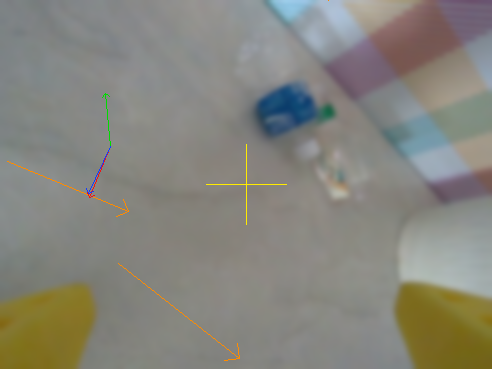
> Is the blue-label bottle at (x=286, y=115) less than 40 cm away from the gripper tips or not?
Yes
